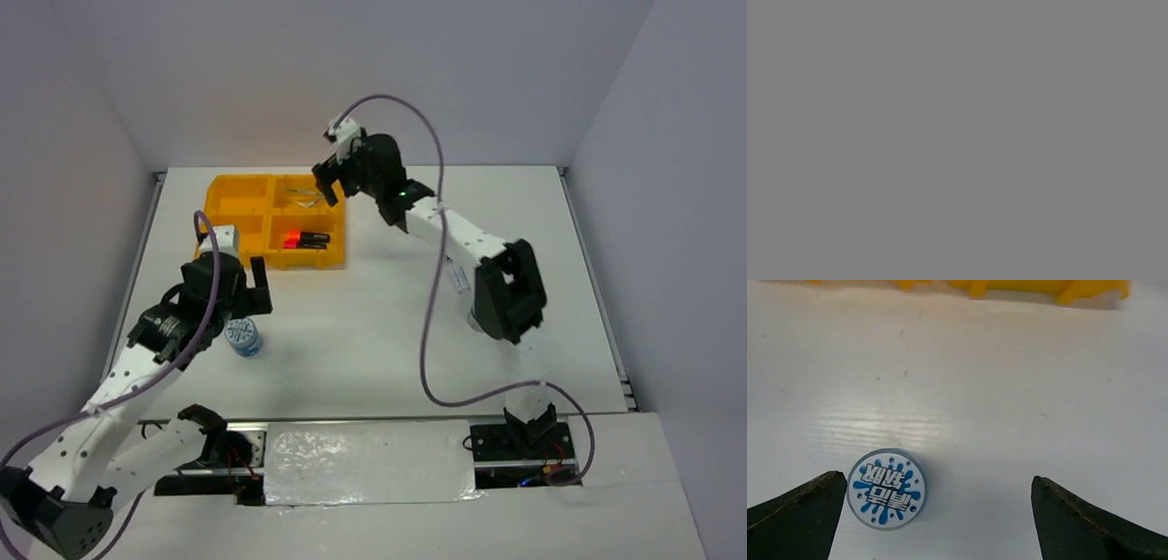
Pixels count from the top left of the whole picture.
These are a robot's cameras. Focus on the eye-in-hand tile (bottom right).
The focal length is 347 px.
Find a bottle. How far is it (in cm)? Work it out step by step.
Pixel: (886, 489)
Edges: (886, 449), (886, 529)
Size in the image = 529 - 449 = 80 px
Real size ~ 6.1 cm
Depth = focal length * real size / size in the image = 347 * 6.1 / 80 = 26.5 cm
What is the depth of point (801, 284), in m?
0.334
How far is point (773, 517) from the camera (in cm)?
9.3
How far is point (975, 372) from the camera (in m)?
0.342
